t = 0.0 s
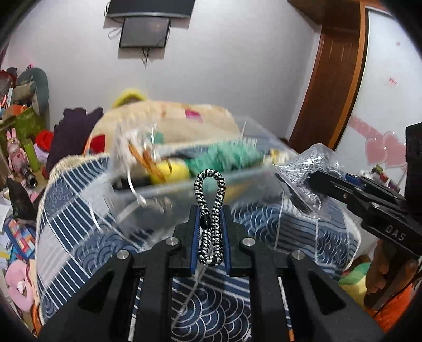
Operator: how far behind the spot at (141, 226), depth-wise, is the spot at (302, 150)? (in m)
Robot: 1.85 m
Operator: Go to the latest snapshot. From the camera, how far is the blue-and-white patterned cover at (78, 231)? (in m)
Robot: 0.15 m
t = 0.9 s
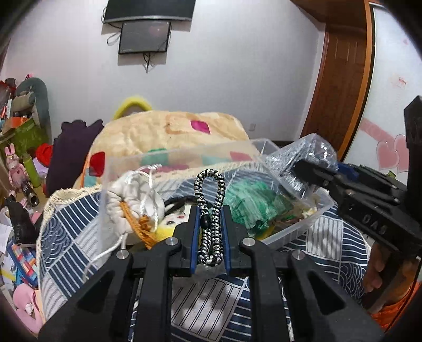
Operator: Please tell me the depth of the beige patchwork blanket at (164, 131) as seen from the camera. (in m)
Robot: 0.60 m
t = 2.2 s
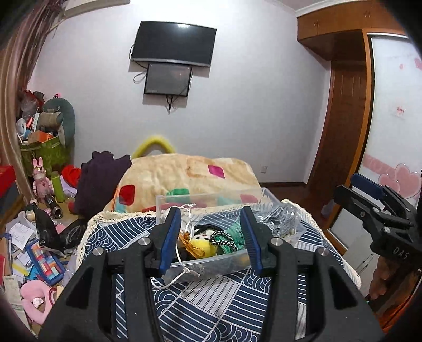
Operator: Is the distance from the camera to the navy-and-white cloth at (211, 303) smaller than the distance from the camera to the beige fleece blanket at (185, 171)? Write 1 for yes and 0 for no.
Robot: 1
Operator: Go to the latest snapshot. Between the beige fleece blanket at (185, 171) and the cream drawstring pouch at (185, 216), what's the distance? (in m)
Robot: 0.51 m
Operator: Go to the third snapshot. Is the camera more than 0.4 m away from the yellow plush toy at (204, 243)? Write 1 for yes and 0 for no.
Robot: 0
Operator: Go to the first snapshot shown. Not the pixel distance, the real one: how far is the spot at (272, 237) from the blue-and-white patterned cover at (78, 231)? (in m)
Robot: 0.26 m
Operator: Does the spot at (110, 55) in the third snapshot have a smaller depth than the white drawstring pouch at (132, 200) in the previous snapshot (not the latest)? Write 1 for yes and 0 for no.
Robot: 0
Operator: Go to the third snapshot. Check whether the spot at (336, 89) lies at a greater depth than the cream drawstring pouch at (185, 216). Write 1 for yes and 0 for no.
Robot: 1
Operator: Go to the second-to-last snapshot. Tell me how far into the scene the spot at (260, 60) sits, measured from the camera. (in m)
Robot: 1.32 m
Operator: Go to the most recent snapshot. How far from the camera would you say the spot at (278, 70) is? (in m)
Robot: 1.46 m
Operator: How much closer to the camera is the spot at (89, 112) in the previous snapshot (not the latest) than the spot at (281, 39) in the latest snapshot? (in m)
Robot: 0.23 m
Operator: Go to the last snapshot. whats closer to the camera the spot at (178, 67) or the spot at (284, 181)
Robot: The spot at (178, 67)
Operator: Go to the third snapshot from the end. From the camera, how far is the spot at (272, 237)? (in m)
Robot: 0.19 m
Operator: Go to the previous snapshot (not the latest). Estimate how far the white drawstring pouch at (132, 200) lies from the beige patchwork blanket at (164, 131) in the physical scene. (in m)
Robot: 0.51 m
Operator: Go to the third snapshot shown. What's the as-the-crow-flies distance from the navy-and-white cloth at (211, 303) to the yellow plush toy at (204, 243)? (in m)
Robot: 0.10 m
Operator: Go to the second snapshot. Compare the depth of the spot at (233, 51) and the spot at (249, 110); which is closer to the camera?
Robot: The spot at (233, 51)
